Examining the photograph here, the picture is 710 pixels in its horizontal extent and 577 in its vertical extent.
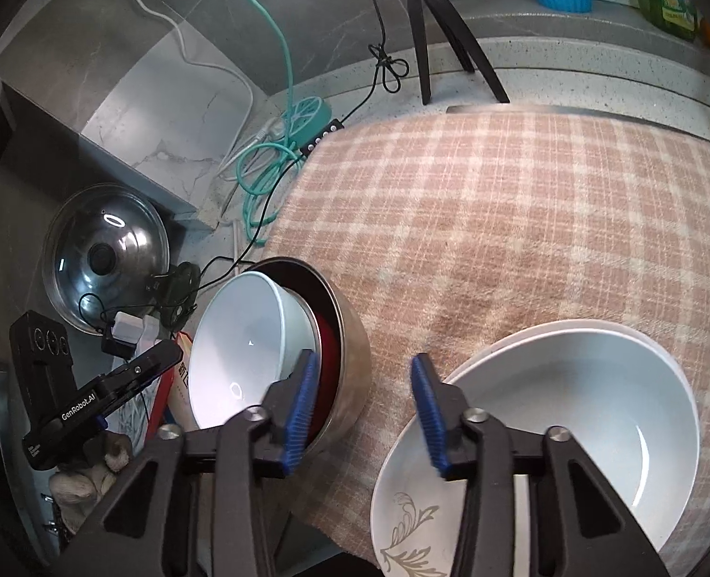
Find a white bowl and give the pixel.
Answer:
(246,346)

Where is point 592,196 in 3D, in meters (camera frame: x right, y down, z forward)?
(0.177, -0.068, 0.157)

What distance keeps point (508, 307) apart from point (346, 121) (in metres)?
0.366

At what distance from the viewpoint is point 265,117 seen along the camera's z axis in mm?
508

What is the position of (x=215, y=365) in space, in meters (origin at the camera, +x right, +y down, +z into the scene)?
(-0.098, 0.054, 0.185)

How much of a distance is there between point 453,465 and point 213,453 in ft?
0.206

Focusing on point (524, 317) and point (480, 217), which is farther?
point (480, 217)

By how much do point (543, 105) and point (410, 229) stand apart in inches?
9.02

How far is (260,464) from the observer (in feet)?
0.206

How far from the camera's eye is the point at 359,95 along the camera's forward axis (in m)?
0.409

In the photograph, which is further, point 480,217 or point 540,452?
point 480,217

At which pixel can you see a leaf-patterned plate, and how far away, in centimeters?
(407,530), 11.6 centimeters

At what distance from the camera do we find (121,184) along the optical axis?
42.5cm

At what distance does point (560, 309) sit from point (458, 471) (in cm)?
14.1

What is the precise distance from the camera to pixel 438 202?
226mm

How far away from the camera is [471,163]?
0.222 metres

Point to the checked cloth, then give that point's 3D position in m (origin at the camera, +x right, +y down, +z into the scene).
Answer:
(501, 221), at (0.107, -0.049, 0.191)

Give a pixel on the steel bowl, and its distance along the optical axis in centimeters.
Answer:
[347,365], 14.2 centimeters

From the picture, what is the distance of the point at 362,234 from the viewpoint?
0.838 feet

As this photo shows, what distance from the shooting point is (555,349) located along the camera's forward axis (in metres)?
0.108
